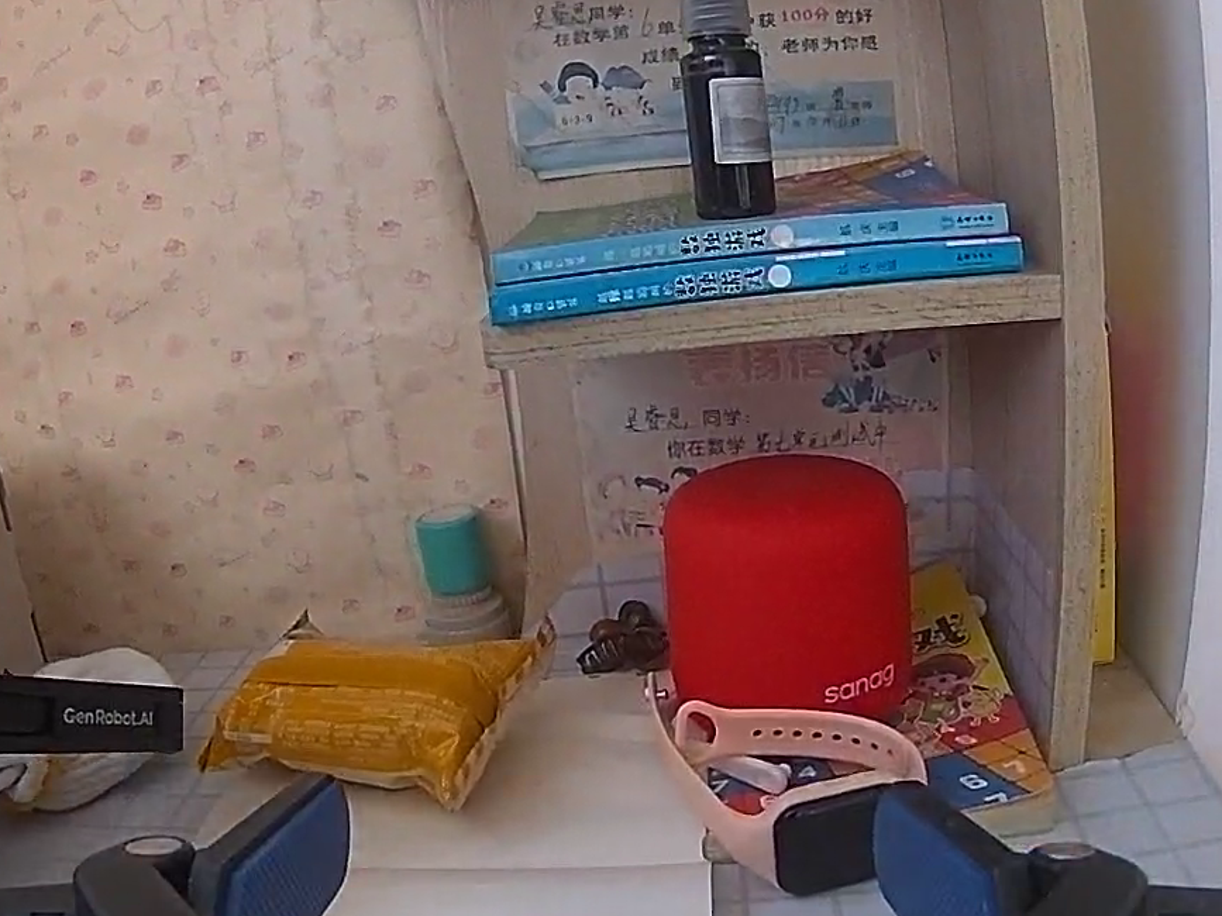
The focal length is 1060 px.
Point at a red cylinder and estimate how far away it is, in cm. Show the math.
Location: (784, 557)
Edges: (667, 586), (909, 586)
Span in the image = 909 - 667 = 242 px
Real span ≈ 7.4 cm
Depth = focal length · real span / span in the image = 1060 · 7.4 / 242 = 32.4 cm
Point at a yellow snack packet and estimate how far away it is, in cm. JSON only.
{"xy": [392, 716], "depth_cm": 32.4}
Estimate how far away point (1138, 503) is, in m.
0.34
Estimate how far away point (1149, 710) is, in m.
0.33
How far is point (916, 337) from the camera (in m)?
0.38
